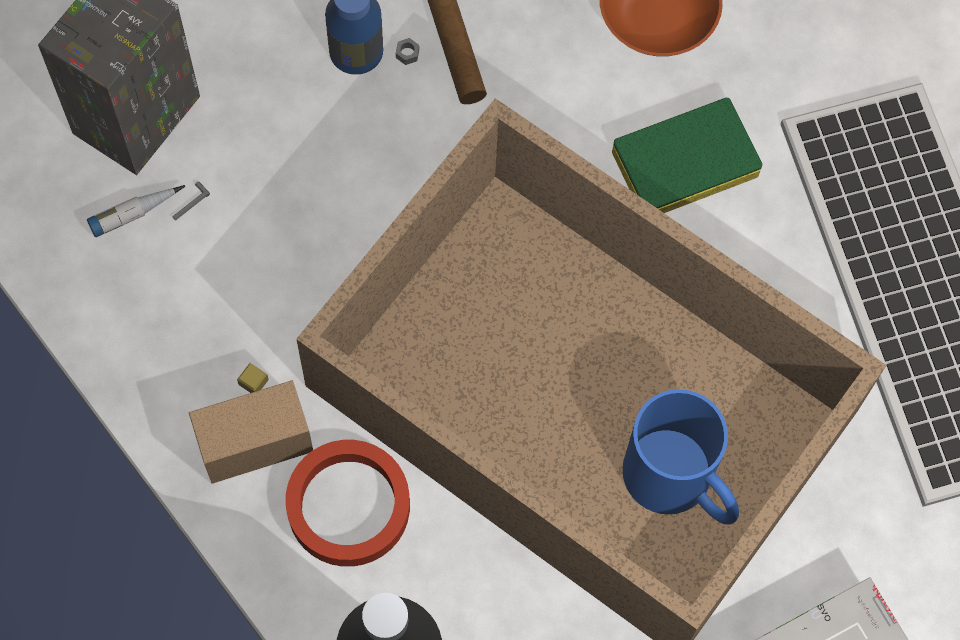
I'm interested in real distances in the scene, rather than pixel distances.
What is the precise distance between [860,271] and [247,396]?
52.6 centimetres

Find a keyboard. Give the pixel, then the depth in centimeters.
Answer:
(895, 260), 178.0 centimeters

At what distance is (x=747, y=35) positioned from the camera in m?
1.869

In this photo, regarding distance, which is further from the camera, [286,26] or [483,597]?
[286,26]

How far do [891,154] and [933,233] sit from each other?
0.079m

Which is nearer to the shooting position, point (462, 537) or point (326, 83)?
point (462, 537)

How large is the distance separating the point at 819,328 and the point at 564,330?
229 millimetres

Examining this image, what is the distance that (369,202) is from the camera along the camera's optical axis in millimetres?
1808

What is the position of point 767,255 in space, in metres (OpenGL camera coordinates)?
(0.246, 0.055, -1.798)

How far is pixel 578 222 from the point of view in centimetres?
177.6

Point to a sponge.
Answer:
(688, 156)

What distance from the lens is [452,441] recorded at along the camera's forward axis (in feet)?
5.290

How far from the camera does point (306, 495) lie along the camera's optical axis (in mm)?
1719

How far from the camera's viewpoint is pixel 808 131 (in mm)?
1819

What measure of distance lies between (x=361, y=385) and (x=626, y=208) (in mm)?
258

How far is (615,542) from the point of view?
170.8cm

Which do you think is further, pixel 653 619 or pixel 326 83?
pixel 326 83

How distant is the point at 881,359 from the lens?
1.753m

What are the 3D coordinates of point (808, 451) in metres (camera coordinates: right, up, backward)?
(0.252, -0.101, -1.615)
